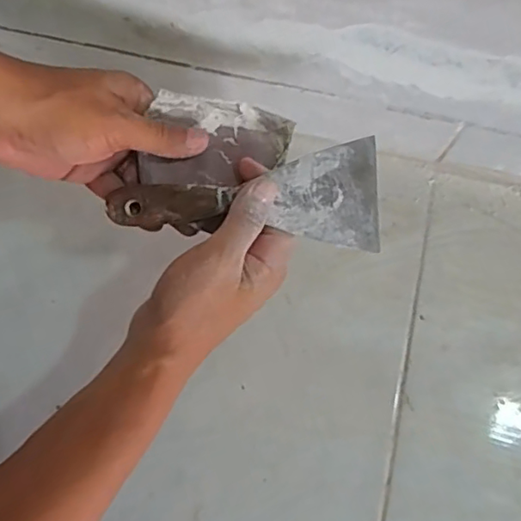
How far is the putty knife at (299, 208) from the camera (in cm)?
37.1
